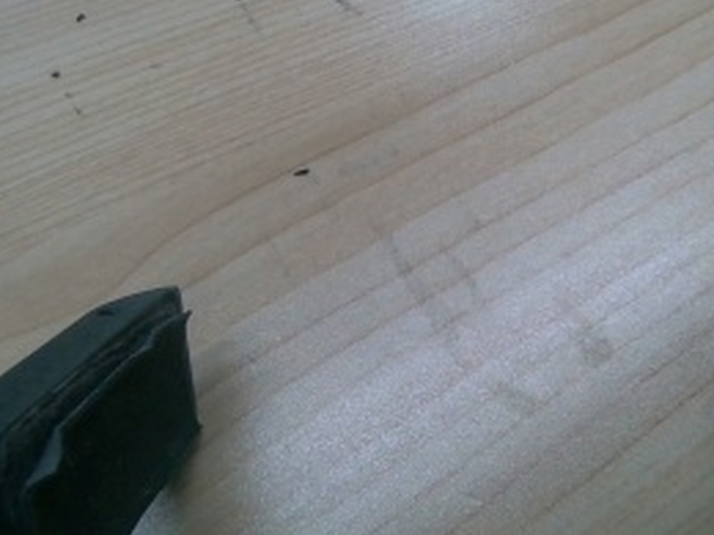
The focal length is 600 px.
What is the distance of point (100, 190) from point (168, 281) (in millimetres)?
27

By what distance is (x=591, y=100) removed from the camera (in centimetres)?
12.3

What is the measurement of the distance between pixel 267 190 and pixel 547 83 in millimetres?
64

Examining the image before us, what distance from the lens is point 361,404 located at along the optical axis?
100mm

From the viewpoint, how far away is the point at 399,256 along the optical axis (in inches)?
4.37

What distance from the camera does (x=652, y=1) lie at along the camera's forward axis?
13.5 centimetres

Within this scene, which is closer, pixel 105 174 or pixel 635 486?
pixel 635 486

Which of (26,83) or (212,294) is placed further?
(26,83)

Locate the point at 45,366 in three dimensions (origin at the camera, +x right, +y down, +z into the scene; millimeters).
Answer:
(-34, 11, 68)

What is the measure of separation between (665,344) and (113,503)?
8.7 centimetres

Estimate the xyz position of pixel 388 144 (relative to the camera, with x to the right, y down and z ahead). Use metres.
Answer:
(0.007, -0.025, 0.123)

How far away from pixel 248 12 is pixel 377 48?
0.033 metres

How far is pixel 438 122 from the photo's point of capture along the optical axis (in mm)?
124

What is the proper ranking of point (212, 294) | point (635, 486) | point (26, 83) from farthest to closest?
point (26, 83) → point (212, 294) → point (635, 486)

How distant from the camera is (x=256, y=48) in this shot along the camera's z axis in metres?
0.139

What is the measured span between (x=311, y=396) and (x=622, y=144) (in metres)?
0.079

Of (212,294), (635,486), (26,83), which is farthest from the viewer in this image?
(26,83)

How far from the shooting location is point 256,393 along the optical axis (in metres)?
0.102

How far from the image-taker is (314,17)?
14.1 centimetres

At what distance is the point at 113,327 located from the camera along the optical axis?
7.5 centimetres

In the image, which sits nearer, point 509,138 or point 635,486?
point 635,486

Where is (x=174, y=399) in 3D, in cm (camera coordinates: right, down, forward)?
(-2.4, 1.8, 8.3)

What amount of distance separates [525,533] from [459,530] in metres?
0.010
